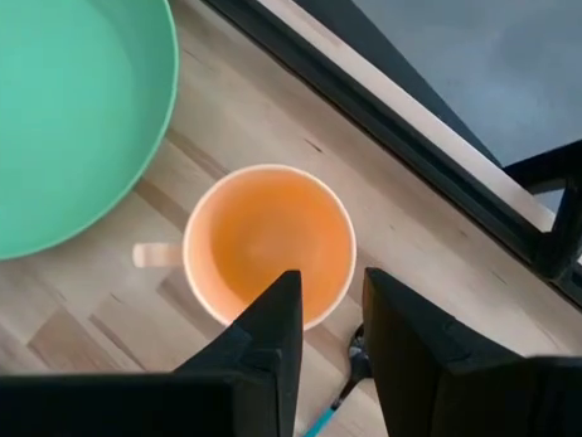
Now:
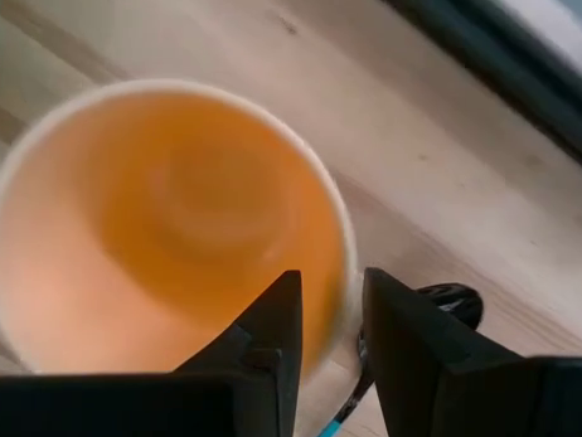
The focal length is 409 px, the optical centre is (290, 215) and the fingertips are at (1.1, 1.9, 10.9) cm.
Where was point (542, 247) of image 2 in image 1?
[471, 291]
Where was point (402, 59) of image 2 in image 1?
[380, 169]
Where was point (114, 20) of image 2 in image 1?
[223, 142]
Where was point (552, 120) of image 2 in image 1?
[468, 208]
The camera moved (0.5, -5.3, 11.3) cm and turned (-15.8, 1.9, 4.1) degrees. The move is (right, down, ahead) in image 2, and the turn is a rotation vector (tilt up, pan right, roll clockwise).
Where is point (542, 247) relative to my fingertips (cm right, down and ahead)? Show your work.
Match in image 1: (471, 291)
Lens distortion: small
Corrected for the turn = (471, 291) rotated by (15.8, -1.9, -4.1) degrees = (454, 165)
Parallax in x = 454 − 542 = -88 px
Pixels from centre = 454 − 290 = 164 px
Depth = (focal length × move right − pixels from centre × move ahead) / parallax = (409 × 0.5 − 164 × 11.3) / (-88) = (204.5 − 1853.2) / (-88) = -1648.7 / (-88) = 18.7 cm
Right of the camera = (x − centre x) × depth / focal length = (542 − 290) × 18.7 / 409 = 11.5 cm
Down from the camera = (y − centre y) × depth / focal length = (247 − 215) × 18.7 / 409 = 1.5 cm
From the fingertips = (right, down, depth) − fingertips = (11.5, 1.5, 18.7) − (1.1, 1.9, 10.9) = (10.4, -0.4, 7.8) cm
Would the fingertips close on that exact spot? no
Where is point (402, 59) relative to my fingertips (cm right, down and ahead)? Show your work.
Match in image 1: (380, 169)
Lens distortion: small
Corrected for the turn = (380, 169) rotated by (15.8, -1.9, -4.1) degrees = (364, 42)
Parallax in x = 364 − 402 = -38 px
Pixels from centre = 364 − 290 = 74 px
Depth = (focal length × move right − pixels from centre × move ahead) / parallax = (409 × 0.5 − 74 × 11.3) / (-38) = (204.5 − 836.2) / (-38) = -631.7 / (-38) = 16.6 cm
Right of the camera = (x − centre x) × depth / focal length = (402 − 290) × 16.6 / 409 = 4.5 cm
Down from the camera = (y − centre y) × depth / focal length = (59 − 215) × 16.6 / 409 = -6.3 cm
From the fingertips = (right, down, depth) − fingertips = (4.5, -6.3, 16.6) − (1.1, 1.9, 10.9) = (3.4, -8.2, 5.7) cm
Would the fingertips close on that exact spot? no
